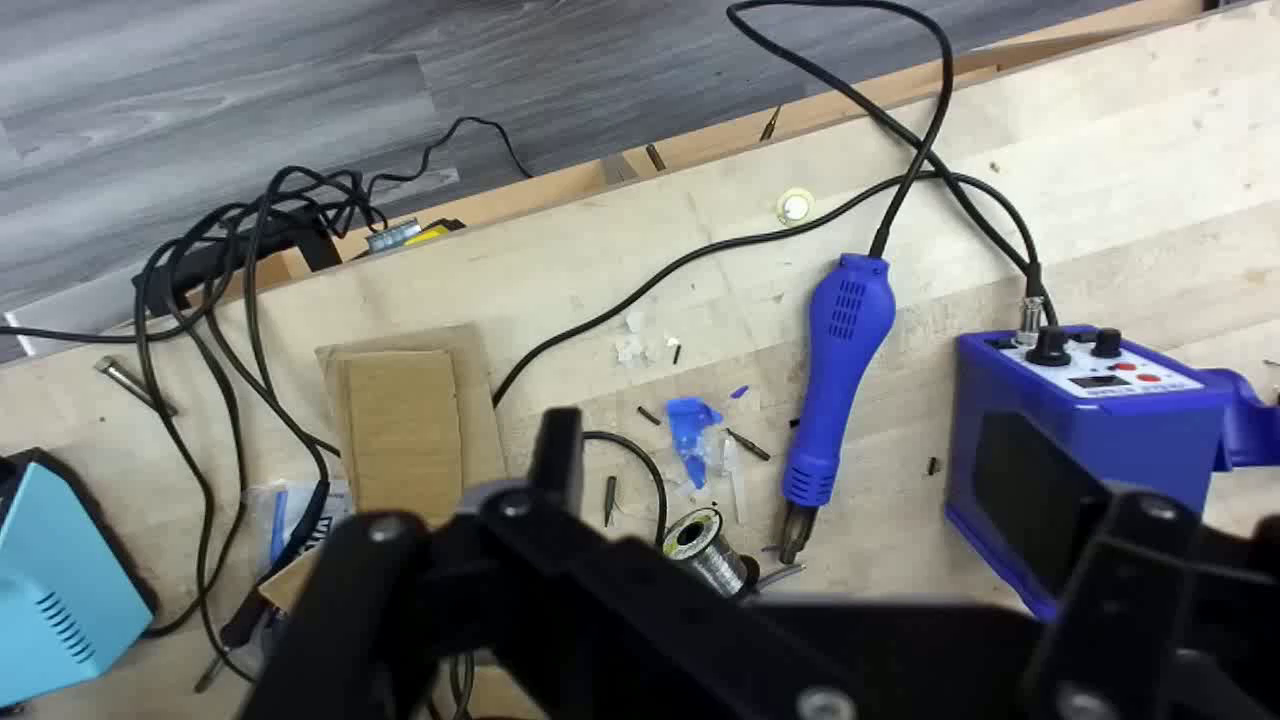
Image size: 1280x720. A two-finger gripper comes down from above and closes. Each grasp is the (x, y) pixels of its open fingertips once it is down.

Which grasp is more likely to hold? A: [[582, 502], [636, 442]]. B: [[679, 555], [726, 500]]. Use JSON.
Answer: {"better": "B", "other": "misses"}

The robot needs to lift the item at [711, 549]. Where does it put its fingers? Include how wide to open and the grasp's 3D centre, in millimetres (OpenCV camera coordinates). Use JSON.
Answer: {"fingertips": [[680, 558], [733, 501]], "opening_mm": 61, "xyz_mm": [47, 126, 551]}

